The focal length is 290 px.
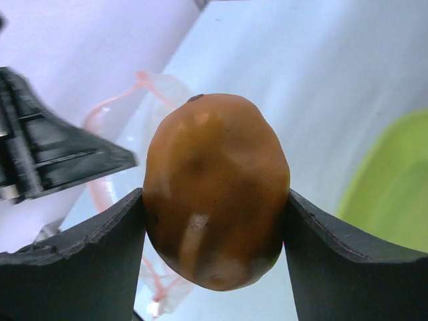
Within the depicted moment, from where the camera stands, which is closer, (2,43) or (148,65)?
(2,43)

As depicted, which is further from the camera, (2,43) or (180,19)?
(180,19)

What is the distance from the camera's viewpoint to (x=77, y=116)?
2.215ft

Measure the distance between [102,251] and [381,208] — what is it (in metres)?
0.380

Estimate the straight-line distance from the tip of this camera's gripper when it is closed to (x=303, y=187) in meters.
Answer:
0.316

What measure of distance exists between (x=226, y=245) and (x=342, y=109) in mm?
418

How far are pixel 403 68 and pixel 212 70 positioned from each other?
0.372 m

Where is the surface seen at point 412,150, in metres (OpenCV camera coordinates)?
(0.249, -0.012, 0.355)

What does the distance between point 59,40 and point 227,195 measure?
2.118 feet

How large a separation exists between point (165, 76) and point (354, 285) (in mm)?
723

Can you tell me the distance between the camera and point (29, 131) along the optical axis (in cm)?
22.5

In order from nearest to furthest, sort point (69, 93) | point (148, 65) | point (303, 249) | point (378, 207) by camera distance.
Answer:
point (303, 249), point (378, 207), point (69, 93), point (148, 65)

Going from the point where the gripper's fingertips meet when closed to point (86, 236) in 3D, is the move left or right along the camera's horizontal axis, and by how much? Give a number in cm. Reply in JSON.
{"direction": "left", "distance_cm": 3.8}

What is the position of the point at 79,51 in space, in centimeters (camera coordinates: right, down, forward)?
(-29.7, -24.2, 63.5)

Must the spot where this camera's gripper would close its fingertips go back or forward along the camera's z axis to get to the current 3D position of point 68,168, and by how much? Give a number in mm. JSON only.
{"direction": "forward", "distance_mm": 88}

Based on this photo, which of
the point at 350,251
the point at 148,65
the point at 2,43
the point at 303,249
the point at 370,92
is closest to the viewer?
the point at 350,251

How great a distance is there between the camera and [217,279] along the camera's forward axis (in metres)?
0.119

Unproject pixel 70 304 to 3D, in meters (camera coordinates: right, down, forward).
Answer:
(-0.034, 0.034, 0.067)

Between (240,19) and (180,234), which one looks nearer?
(180,234)

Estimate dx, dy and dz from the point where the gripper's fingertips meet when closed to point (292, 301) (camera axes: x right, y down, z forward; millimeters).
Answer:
(103, 168, 225)

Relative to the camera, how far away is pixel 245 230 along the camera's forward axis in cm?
11.3

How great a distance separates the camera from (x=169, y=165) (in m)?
0.113

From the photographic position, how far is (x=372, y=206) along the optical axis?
1.205 ft

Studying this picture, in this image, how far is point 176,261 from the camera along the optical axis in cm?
12.1

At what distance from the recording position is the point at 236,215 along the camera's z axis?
0.112m

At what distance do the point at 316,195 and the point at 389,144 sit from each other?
0.406 ft

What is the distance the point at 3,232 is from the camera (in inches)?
24.85
